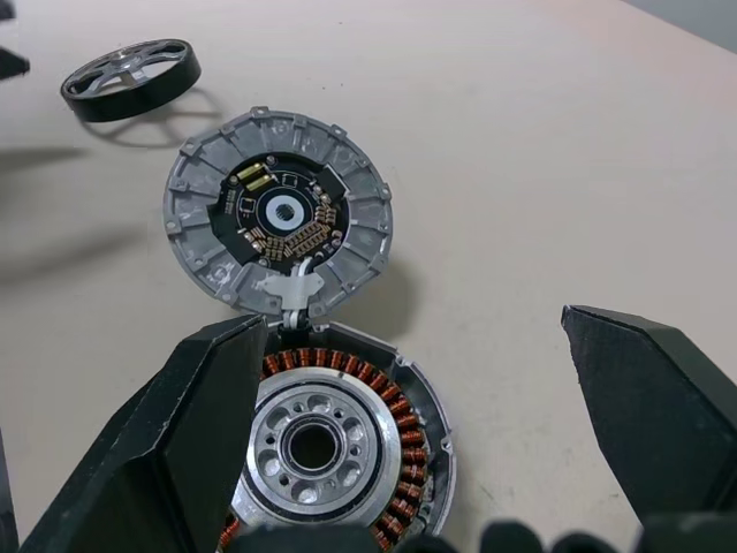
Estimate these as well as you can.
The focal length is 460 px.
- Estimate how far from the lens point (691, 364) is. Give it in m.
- Depth: 0.069 meters.
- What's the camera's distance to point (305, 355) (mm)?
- Close to 174 millimeters.
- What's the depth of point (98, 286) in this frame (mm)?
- Maybe 209 millimeters.
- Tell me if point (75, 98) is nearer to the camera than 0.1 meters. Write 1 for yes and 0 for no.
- 0
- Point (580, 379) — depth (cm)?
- Maybe 9.7 centimeters.
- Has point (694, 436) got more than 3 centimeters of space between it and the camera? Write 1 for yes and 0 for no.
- 1
